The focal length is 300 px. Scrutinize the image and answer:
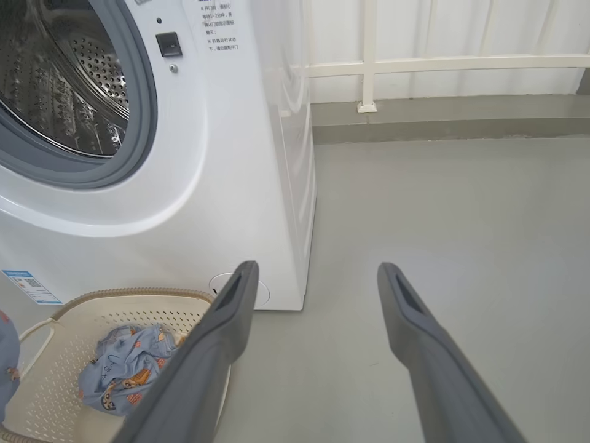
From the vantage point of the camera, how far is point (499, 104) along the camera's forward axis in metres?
1.041

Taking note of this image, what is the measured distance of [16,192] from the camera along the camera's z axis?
1.483 ft

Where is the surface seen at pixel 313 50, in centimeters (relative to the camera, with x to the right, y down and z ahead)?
(6.2, -57.3, 101.6)

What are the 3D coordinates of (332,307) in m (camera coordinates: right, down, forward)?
(0.070, 0.159, 0.560)

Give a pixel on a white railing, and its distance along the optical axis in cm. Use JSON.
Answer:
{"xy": [468, 61], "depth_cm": 96.4}

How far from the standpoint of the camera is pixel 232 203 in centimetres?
40.1

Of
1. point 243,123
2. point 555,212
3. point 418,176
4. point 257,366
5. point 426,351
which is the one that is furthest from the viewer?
point 418,176

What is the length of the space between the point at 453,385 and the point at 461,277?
0.596 m

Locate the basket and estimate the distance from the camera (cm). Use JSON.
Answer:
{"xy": [131, 293], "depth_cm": 48.4}

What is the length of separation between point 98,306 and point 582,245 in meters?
0.920

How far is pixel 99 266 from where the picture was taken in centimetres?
51.9

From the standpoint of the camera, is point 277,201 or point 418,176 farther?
point 418,176

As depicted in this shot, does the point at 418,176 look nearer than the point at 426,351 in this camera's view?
No

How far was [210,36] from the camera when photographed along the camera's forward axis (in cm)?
27.6

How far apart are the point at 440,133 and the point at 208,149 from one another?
921mm

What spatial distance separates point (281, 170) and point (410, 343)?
1.037ft

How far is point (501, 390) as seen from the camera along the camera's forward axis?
416 millimetres

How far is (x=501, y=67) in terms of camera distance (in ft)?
3.114

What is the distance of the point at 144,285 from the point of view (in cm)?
54.4
